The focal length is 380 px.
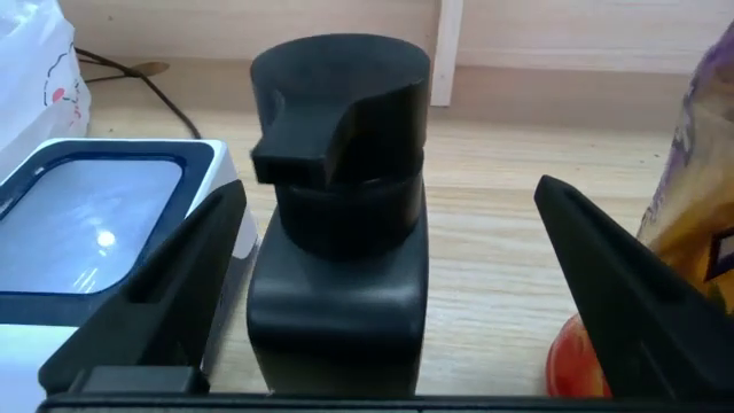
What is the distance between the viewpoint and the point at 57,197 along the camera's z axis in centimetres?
16.5

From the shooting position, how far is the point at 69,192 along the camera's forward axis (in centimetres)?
16.7

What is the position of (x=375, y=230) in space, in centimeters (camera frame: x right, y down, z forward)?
(0.2, 0.5, 7.4)

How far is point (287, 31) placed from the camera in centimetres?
43.9

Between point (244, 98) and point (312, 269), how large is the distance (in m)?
0.36

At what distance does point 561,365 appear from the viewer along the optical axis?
0.14 metres

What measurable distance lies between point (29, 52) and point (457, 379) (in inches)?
12.03

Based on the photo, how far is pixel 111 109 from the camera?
0.38 metres

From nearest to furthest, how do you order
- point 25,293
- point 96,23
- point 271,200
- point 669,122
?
1. point 25,293
2. point 271,200
3. point 669,122
4. point 96,23

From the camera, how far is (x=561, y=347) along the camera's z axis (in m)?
0.14

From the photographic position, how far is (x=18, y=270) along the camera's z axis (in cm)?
14.1

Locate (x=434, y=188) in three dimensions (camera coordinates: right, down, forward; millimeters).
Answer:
(50, -12, 271)

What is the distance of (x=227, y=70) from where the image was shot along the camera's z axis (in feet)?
1.45

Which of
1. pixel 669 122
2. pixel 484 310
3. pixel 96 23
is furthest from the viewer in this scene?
pixel 96 23

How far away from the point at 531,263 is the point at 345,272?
17.7 cm

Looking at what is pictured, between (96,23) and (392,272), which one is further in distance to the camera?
(96,23)

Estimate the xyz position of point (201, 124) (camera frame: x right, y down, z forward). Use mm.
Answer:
(-154, -77, 353)

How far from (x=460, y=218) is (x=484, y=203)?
2.3cm

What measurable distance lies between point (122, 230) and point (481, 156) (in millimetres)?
245

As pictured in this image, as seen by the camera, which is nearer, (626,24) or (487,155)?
(487,155)

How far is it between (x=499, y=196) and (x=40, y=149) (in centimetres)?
26.6

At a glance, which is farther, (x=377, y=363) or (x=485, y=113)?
(x=485, y=113)

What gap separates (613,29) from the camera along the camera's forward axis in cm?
37.4
